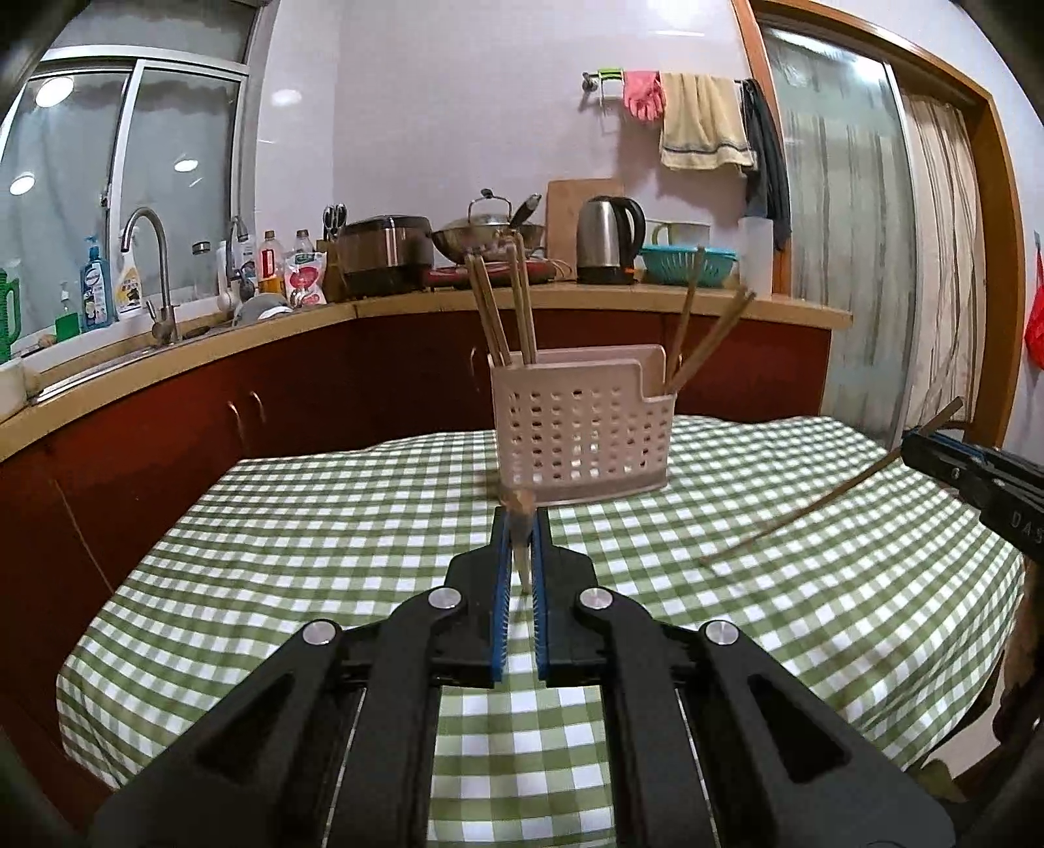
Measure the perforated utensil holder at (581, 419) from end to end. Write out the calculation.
Real span ≈ 15.9 cm
Edge pixels: (579, 347), (592, 500)
Span in the image = sqrt((592 - 579)^2 + (500 - 347)^2) = 154 px
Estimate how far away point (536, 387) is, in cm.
35.8
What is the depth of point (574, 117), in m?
1.080
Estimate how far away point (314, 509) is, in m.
0.403
